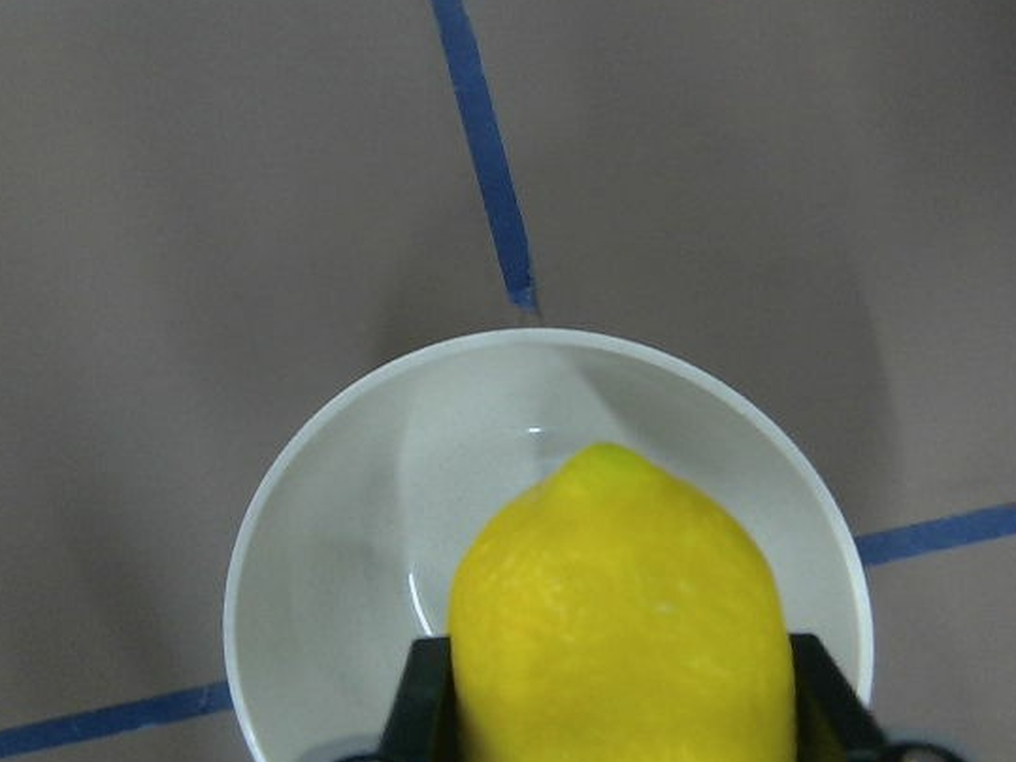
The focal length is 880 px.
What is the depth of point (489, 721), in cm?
13.0
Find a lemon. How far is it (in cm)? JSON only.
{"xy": [622, 657], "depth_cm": 12.8}
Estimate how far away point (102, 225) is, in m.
0.27
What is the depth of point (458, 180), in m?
0.26
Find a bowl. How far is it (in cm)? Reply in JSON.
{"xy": [362, 521], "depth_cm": 25.2}
